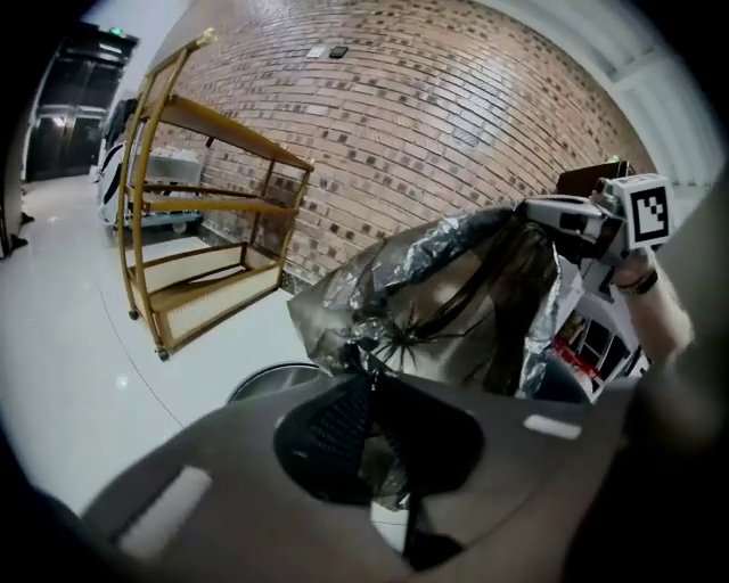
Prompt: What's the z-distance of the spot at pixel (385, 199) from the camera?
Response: 0.729 m

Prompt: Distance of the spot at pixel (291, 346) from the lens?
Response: 0.640 m

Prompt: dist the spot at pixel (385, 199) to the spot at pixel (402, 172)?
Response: 0.147 m

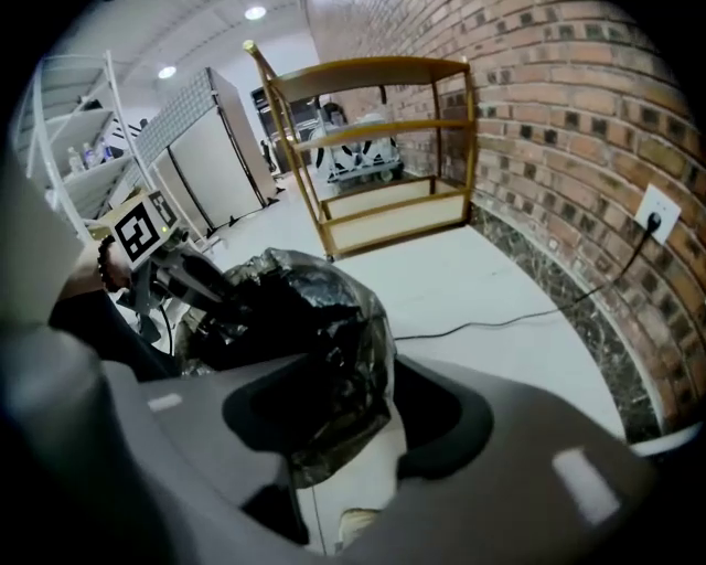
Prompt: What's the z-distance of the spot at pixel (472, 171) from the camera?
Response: 0.527 m

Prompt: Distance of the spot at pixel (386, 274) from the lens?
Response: 0.589 m

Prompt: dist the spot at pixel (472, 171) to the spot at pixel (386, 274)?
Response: 0.558 m

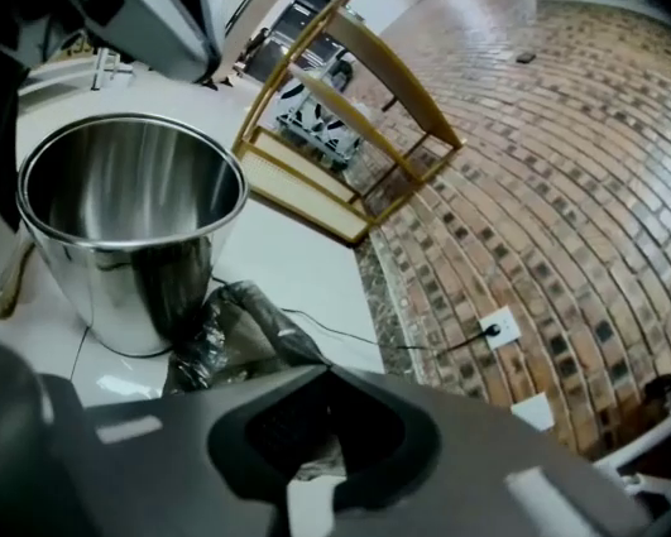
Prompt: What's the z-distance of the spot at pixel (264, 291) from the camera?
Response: 0.484 m

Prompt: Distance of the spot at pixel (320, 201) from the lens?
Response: 0.724 m

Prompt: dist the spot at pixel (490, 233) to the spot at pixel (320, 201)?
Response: 0.605 m

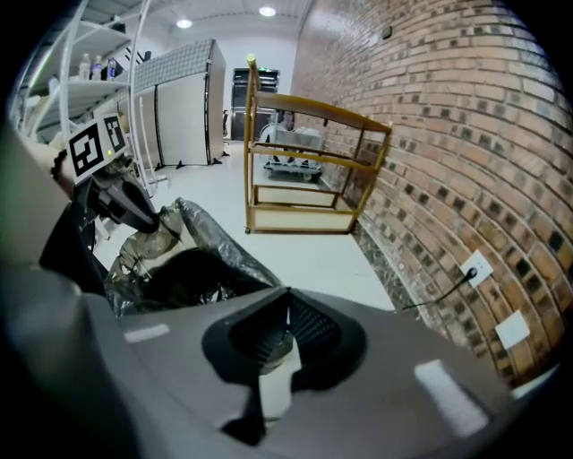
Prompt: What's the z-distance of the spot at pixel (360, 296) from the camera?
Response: 0.525 m

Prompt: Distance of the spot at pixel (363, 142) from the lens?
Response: 0.745 m

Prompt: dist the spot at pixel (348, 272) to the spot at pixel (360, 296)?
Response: 0.129 m

